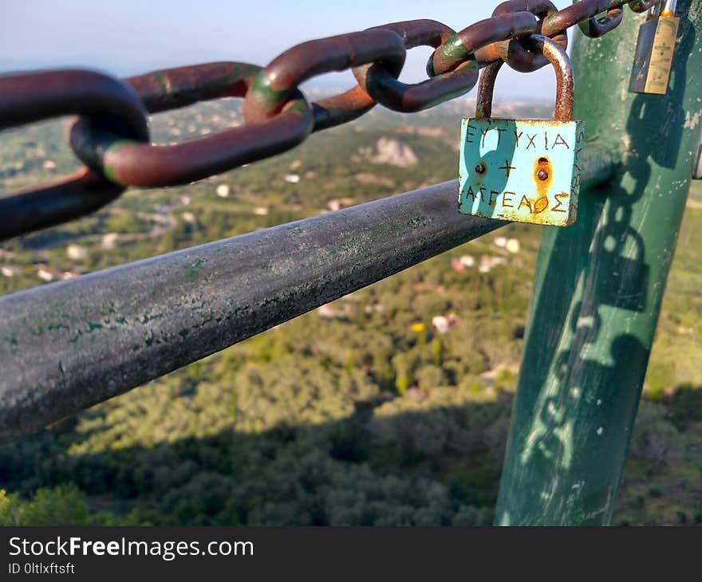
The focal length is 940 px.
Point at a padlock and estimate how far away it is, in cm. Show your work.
Pixel: (522, 154)
Endpoints: (508, 219), (550, 39)
Size in pixels = √((550 - 508)² + (219 - 39)²) = 185 px
True size ≈ 6.3 cm
Distance from the camera = focal length × true size / size in pixels = 940 × 6.3 / 185 = 32.0 cm
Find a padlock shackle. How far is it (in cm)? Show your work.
Pixel: (561, 79)
Endpoints: (478, 92), (572, 70)
Size in pixels = √((572 - 478)² + (92 - 70)²) = 97 px
True size ≈ 3.2 cm
Distance from the camera = focal length × true size / size in pixels = 940 × 3.2 / 97 = 31.0 cm
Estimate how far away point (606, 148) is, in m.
0.399
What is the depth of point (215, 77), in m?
0.222
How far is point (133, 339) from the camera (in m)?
0.219
